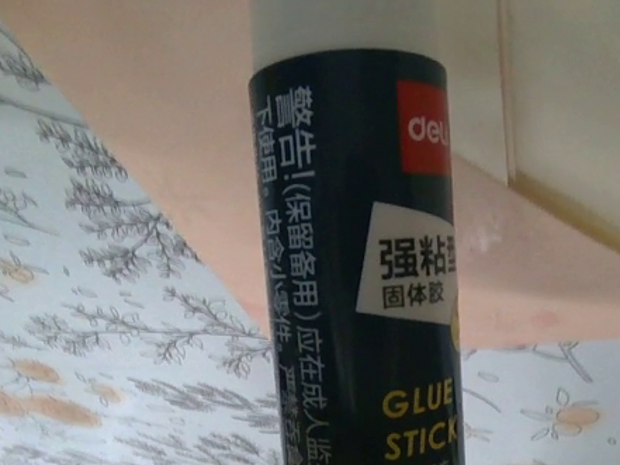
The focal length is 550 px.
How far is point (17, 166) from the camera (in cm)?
12.3
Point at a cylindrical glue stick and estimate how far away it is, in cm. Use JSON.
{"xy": [350, 106], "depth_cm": 6.0}
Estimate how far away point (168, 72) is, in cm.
9.6
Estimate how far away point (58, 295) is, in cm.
16.5
